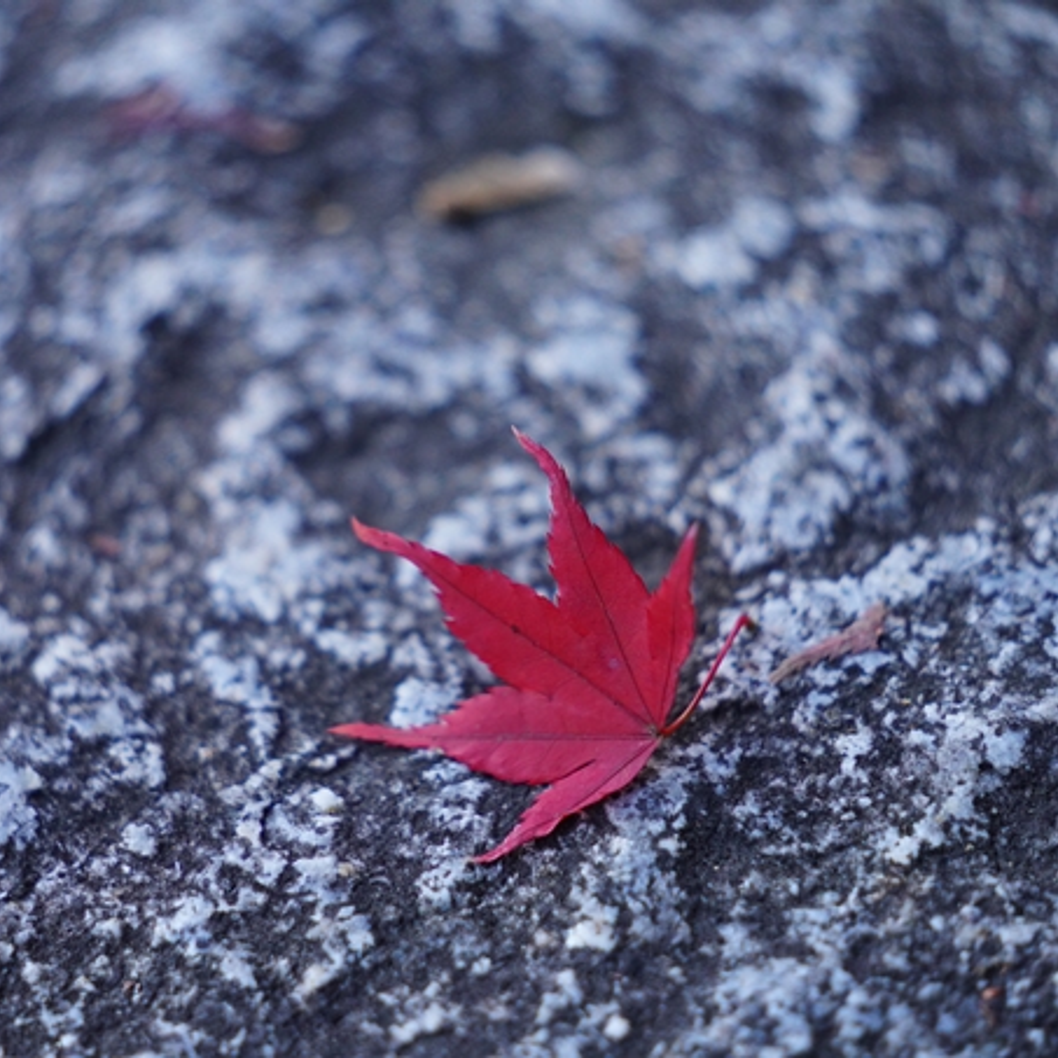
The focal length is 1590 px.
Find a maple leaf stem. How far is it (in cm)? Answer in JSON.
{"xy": [706, 678], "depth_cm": 18.3}
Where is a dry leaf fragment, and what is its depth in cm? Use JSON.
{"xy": [500, 183], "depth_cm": 26.0}
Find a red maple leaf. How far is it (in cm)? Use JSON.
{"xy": [557, 664], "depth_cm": 17.7}
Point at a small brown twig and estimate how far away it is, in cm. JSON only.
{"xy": [837, 643], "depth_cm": 18.9}
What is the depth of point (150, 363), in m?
0.236
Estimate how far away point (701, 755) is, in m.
0.181
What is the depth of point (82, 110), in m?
0.264
